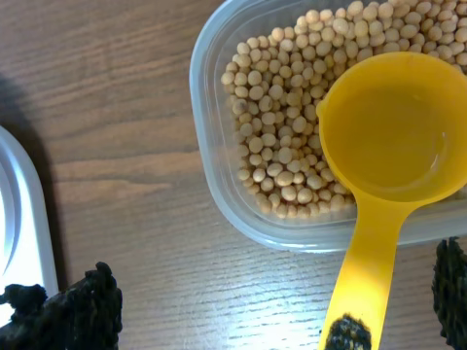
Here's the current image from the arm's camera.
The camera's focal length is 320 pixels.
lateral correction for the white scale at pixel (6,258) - Left.
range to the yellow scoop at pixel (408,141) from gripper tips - 97mm.
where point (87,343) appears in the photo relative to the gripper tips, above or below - Below.
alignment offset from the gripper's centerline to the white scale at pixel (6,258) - 175mm left, then 68mm down.
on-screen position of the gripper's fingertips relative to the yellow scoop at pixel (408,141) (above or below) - Below.
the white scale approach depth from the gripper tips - 94mm.
